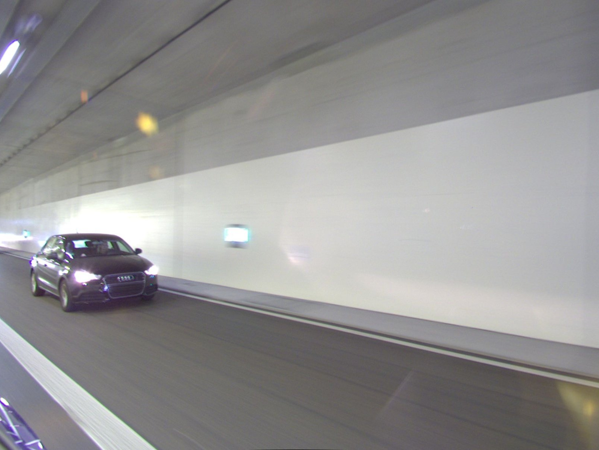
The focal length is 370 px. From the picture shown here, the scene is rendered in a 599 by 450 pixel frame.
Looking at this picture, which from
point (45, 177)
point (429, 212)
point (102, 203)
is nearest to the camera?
point (429, 212)

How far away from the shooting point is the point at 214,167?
9882 mm

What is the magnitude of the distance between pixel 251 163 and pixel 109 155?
9.25 meters

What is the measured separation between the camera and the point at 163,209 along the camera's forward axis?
11.8 metres

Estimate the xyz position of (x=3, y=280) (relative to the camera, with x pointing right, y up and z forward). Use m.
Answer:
(-9.69, -1.77, 12.21)

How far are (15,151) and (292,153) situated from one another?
14.7 m

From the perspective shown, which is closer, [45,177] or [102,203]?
[102,203]

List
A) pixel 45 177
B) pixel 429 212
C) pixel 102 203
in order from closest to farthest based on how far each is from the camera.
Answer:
pixel 429 212
pixel 102 203
pixel 45 177

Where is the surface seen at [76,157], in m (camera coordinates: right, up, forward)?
(-10.34, 3.04, 17.25)

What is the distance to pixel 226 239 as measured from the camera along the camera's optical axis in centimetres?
943

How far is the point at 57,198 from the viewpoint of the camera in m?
20.5

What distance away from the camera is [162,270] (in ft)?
38.4

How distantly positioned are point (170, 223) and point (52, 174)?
14369 millimetres

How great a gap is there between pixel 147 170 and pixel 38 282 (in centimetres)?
541

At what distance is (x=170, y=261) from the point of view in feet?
37.3

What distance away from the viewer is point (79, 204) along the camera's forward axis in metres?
17.6

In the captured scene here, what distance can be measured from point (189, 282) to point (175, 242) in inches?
55.0

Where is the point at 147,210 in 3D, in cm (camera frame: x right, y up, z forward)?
(-512, 47, 1255)

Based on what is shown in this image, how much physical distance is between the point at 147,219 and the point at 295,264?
7.06m

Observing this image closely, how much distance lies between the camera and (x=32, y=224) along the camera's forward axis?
974 inches

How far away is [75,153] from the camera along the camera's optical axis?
650 inches
